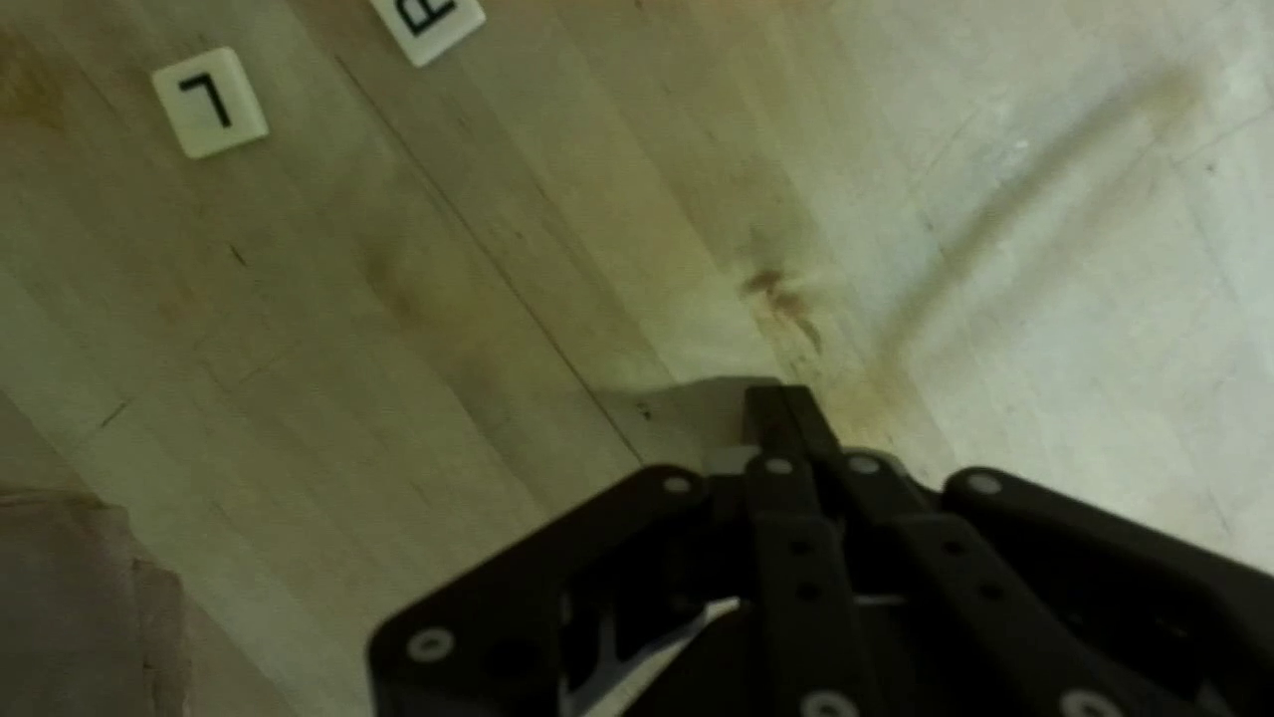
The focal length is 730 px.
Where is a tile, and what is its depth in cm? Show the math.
Pixel: (210, 103)
Endpoints: (170, 121), (250, 86)
Size in the image = √((250 − 170)² + (121 − 86)²) = 87 px
Physical size ≈ 1.9 cm
Distance = focal length × physical size ÷ size in the image = 730 × 1.9 ÷ 87 = 15.9 cm
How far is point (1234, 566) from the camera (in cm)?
10.0
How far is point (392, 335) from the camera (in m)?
0.173
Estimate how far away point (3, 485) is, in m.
0.186
